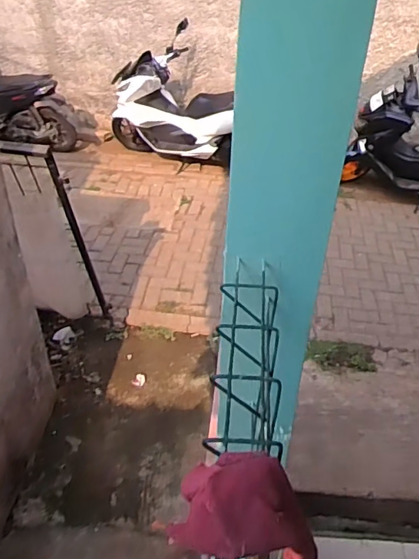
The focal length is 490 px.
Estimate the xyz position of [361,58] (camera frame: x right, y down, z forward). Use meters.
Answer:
(0.235, -0.342, 0.704)

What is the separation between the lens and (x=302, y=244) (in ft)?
3.133

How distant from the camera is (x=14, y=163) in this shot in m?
2.462

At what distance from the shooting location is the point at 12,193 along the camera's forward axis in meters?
2.361

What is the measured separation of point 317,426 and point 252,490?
2.176 metres

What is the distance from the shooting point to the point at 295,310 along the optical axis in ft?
3.426

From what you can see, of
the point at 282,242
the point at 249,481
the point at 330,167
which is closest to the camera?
the point at 249,481

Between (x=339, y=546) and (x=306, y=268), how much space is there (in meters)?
1.733

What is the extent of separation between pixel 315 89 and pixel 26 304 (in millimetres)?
2161

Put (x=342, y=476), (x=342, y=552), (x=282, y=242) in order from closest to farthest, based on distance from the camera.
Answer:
1. (x=282, y=242)
2. (x=342, y=552)
3. (x=342, y=476)

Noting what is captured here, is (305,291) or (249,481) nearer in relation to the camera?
(249,481)

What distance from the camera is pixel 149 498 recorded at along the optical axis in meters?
2.744

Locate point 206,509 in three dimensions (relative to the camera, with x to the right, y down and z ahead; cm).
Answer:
(0.0, 26.3, 61.1)

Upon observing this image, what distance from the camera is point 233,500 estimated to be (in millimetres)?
612

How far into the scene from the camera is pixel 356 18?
0.659 meters

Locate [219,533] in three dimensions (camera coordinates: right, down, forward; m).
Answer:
(0.015, 0.283, 0.598)

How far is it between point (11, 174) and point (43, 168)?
0.381m

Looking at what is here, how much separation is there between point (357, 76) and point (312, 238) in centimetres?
32.7

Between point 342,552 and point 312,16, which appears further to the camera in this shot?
point 342,552

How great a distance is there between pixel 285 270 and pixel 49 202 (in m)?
2.167

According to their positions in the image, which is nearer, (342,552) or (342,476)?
(342,552)

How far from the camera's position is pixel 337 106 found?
29.99 inches

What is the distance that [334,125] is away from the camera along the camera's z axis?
785 mm
